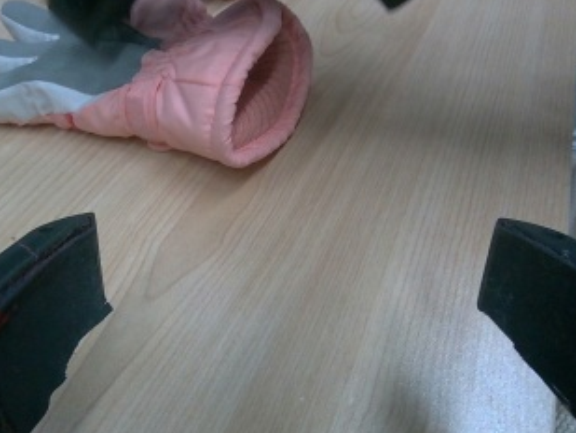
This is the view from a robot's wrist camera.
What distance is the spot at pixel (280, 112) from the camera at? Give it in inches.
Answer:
Approximately 7 inches.
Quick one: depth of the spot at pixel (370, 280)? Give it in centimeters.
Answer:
Depth: 14 centimeters.
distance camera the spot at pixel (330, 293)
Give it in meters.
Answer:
Estimated at 0.14 meters.
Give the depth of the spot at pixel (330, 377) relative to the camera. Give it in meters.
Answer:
That's 0.12 meters.
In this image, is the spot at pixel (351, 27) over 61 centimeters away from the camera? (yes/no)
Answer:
no
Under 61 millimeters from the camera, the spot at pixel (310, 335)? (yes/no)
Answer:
no
